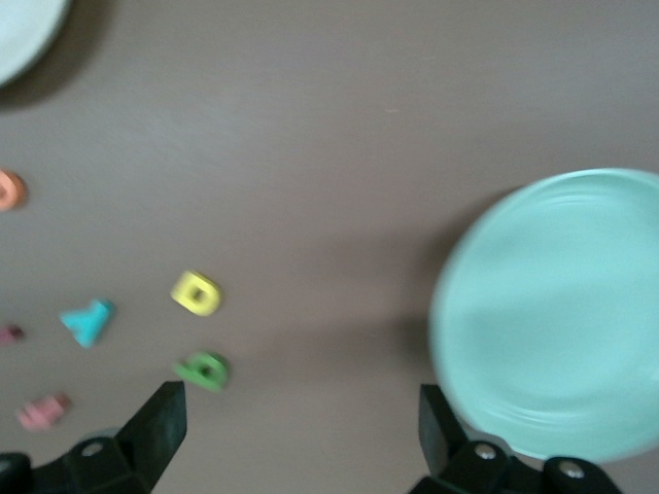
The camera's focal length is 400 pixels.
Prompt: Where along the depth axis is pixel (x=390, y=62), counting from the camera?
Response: 25.5 centimetres

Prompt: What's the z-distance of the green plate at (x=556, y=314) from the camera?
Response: 27.5 centimetres

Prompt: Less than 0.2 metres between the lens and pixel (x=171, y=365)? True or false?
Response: False

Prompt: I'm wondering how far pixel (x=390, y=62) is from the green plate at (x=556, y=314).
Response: 20.5 centimetres

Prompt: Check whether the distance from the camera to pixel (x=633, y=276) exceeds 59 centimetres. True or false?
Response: False

